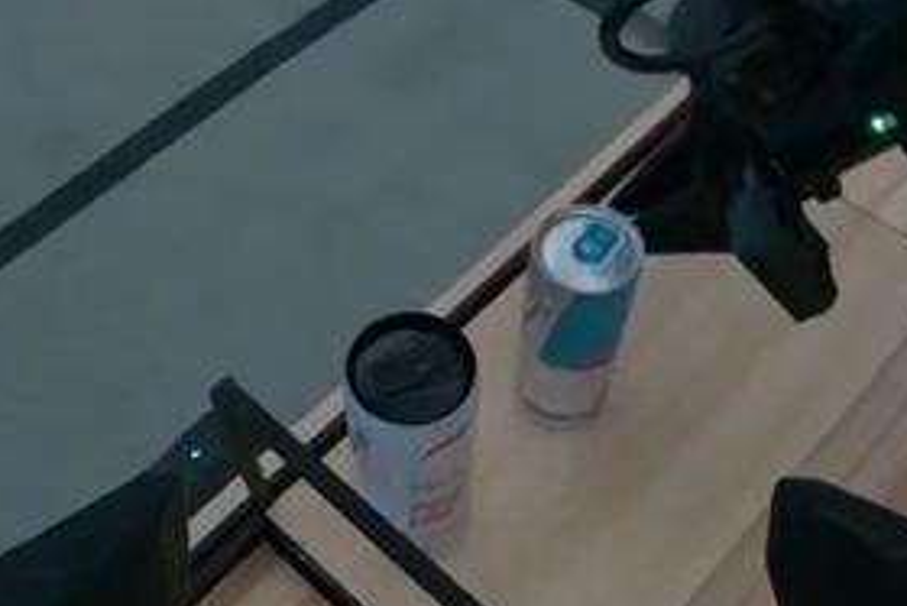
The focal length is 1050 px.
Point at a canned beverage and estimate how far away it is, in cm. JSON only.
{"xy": [587, 244], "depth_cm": 49.1}
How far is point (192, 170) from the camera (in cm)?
187.2
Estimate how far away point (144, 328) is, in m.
1.69
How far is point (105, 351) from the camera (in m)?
1.67
